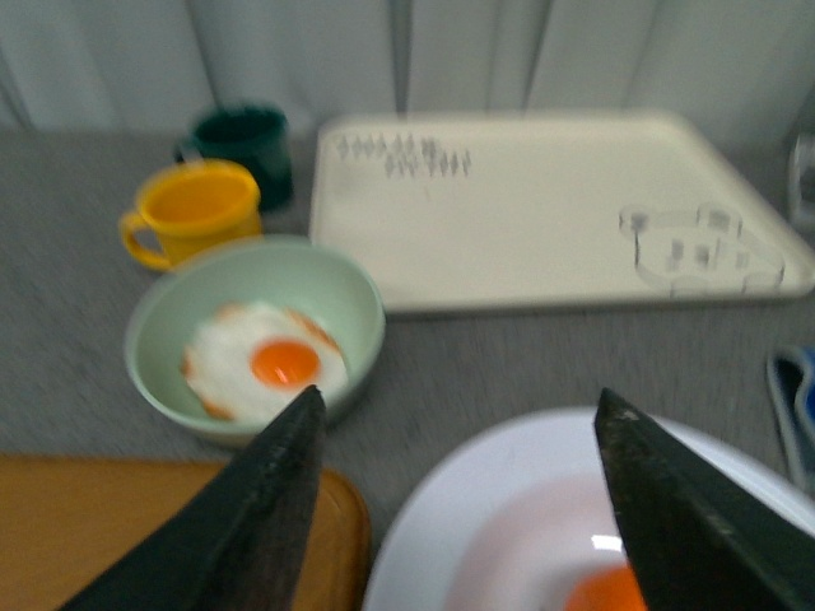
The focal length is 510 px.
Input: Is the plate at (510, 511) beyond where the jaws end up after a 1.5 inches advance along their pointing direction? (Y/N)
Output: Y
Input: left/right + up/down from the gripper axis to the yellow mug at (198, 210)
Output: Left 6.3 inches; down 2.1 inches
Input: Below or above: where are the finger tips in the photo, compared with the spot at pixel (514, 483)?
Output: Above
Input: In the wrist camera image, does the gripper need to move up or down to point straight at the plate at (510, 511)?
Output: Down
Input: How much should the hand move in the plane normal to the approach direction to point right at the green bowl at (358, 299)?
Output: Left 1.5 inches; down 3.1 inches
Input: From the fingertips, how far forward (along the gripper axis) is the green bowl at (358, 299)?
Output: Around 7.4 inches
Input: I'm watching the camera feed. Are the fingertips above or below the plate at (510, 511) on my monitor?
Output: Above
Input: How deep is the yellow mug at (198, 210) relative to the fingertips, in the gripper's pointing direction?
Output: Around 10.9 inches
